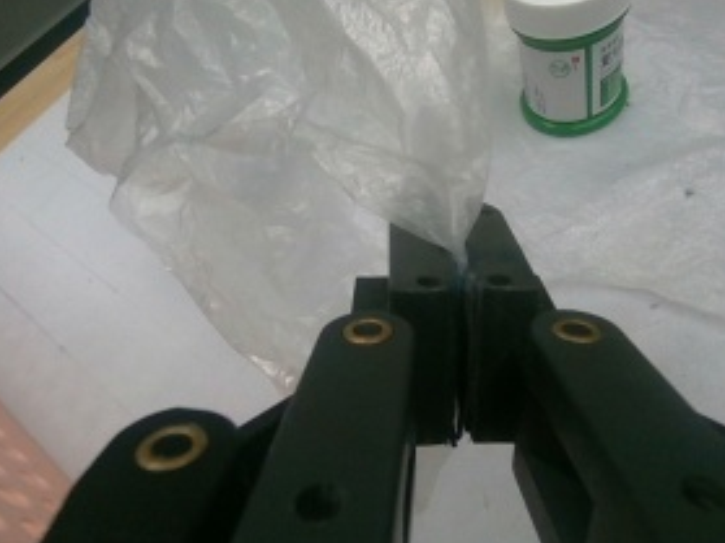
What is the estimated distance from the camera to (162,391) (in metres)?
0.205

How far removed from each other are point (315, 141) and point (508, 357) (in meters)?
0.062

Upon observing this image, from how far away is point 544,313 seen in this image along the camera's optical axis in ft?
0.272

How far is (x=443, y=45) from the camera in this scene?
11.3 cm

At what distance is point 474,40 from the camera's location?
11.7cm

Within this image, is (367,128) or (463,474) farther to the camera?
(463,474)

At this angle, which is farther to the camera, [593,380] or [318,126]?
[318,126]

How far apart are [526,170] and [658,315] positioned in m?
0.071

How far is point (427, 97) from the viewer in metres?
0.112

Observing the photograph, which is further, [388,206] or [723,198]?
[723,198]

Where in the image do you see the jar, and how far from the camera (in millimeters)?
(570, 50), 172 millimeters

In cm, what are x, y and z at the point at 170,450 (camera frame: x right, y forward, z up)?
(-2.1, 6.4, -2.0)

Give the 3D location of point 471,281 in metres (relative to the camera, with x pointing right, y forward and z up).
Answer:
(0.018, 0.090, -0.002)

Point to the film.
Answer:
[289, 128]

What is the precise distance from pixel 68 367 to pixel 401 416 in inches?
7.95

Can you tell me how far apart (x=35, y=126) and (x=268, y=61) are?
0.266m

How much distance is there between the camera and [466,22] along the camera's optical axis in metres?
0.116

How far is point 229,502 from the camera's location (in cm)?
5.9

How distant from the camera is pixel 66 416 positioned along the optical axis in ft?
0.700
